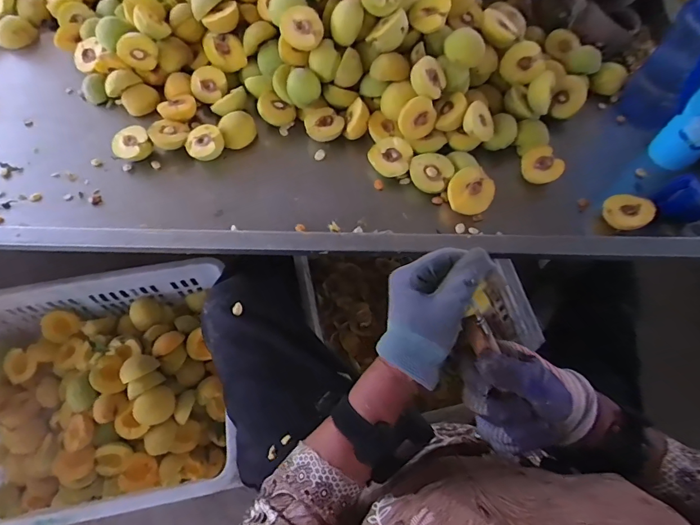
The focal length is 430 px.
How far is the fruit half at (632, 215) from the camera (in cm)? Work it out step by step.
Edge pixels: (601, 212), (656, 212)
True size ≈ 7.9 cm
Size in pixels = 656 − 601 = 55 px
Distance from the camera = focal length × true size ÷ size in pixels = 430 × 7.9 ÷ 55 = 61.8 cm
